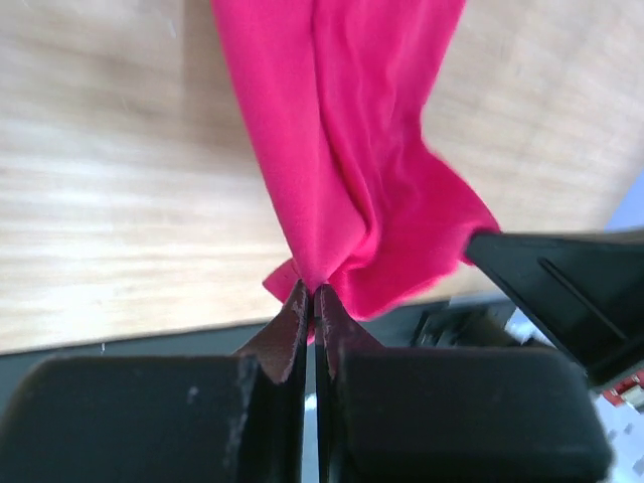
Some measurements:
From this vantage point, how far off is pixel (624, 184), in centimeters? Roughly 55.8 cm from the viewpoint.
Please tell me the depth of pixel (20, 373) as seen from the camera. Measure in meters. Depth: 0.240 m.
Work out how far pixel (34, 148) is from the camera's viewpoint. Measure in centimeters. 18.8 cm from the camera.
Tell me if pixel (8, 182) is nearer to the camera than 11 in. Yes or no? yes
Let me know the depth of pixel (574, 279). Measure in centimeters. Around 18.8 cm.
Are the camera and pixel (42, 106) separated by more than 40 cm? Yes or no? no
